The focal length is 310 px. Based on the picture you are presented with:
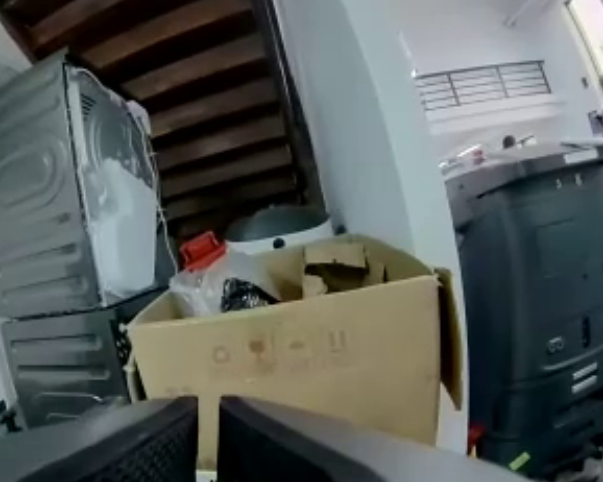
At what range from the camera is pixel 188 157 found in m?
2.056

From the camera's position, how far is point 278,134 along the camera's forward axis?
6.679 ft

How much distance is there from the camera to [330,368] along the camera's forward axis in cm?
48.1

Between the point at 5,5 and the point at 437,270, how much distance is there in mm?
2090

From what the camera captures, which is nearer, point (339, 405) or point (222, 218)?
point (339, 405)

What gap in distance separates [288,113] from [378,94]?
4.494 feet

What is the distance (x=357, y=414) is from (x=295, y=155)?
195.4cm

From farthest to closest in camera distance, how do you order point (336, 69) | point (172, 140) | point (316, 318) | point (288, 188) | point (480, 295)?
point (288, 188) → point (172, 140) → point (336, 69) → point (480, 295) → point (316, 318)

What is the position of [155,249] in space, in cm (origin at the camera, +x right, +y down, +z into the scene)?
(-52.2, 2.9, 104.9)

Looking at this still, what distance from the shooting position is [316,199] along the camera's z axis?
2481 mm

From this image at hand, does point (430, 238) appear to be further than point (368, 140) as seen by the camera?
No

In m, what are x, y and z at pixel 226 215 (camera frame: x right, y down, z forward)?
(-0.605, -0.209, 2.513)

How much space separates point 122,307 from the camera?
80.5 cm

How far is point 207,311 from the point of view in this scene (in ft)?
2.250

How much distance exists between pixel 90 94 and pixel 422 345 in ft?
3.729

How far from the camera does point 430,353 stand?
487 mm

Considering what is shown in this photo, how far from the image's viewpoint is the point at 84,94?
799 mm

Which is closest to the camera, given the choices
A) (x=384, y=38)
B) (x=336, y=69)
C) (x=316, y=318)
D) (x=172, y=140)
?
(x=316, y=318)

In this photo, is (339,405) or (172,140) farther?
(172,140)

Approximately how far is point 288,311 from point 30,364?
0.963 m

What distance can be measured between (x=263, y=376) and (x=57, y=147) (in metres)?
0.866

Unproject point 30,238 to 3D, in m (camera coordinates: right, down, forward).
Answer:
(-0.826, -0.013, 0.738)

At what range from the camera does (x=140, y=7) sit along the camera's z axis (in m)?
1.237
